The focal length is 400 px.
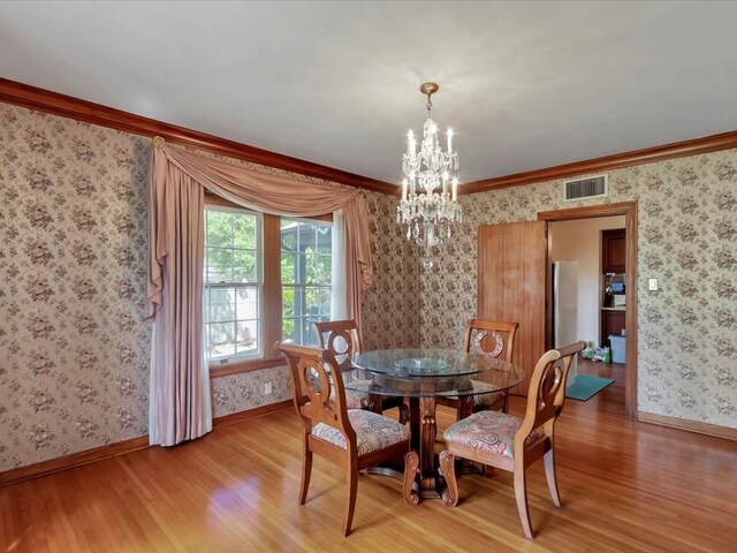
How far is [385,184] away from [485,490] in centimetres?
352

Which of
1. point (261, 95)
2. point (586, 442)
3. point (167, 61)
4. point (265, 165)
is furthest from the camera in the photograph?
point (265, 165)

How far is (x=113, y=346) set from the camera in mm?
2879

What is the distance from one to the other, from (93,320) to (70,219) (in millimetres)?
717

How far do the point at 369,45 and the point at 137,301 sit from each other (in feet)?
7.97

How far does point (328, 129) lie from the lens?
10.3ft

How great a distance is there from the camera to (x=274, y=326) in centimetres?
389

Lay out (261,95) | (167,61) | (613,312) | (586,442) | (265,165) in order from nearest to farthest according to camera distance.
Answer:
(167,61)
(261,95)
(586,442)
(265,165)
(613,312)

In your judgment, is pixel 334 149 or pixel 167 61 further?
pixel 334 149

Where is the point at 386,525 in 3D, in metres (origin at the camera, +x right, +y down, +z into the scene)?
(0.09, 1.32, 2.09)

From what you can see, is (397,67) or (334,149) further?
(334,149)

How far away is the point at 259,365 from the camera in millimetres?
3756

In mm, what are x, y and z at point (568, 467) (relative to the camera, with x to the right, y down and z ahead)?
(1391, 1327, 2752)

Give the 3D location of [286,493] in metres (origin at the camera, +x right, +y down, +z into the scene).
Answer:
(-0.50, 1.32, 2.40)

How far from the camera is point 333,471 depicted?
2.67 m

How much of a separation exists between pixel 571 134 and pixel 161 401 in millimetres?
3882

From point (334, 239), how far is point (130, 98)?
2.25m

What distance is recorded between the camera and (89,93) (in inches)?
101

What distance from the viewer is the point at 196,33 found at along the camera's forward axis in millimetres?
1939

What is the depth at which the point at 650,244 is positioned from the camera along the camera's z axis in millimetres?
3695

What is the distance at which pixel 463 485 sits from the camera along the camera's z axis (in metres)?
2.50

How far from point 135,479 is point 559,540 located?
8.24 feet
